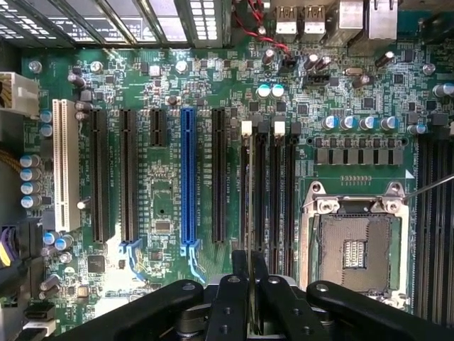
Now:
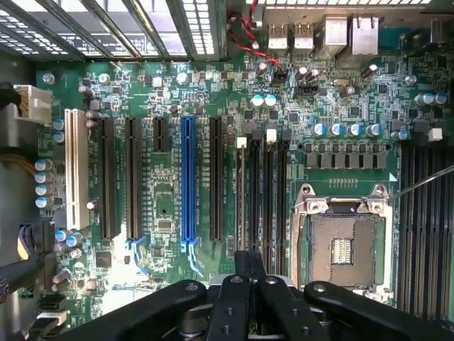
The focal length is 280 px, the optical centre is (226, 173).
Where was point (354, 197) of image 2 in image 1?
[368, 196]
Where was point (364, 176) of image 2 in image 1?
[378, 173]
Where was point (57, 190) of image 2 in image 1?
[45, 189]
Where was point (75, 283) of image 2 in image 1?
[65, 290]
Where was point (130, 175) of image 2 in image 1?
[125, 172]
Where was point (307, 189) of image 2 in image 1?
[317, 187]
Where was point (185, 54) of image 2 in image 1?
[185, 40]
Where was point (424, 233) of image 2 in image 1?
[443, 234]
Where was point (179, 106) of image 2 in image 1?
[178, 97]
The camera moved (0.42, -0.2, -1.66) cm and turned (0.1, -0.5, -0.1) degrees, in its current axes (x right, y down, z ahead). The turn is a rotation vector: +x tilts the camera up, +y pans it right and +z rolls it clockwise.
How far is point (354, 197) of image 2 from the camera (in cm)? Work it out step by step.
Same point in image 1: (368, 196)
Lens distortion: small
With the camera's turn undone = (368, 196) rotated by (-0.1, 0.5, 0.1) degrees = (371, 197)
Disparity in x = 371 - 354 = 17 px
Pixels from centre = 371 - 226 = 145 px
Depth = (focal length × move right - pixels from centre × move ahead) / disparity = (280 × 0.42 - 145 × (-1.66)) / 17 = (117.6 - (-240.7)) / 17 = 358.3 / 17 = 21.1 cm
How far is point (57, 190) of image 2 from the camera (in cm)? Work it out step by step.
Same point in image 1: (45, 189)
Lens distortion: small
With the camera's turn undone = (45, 189) rotated by (-0.1, 0.5, 0.1) degrees = (48, 189)
Disparity in x = 48 - 57 = -9 px, too small to triangulate
Estimated depth ≈ 21.0 cm
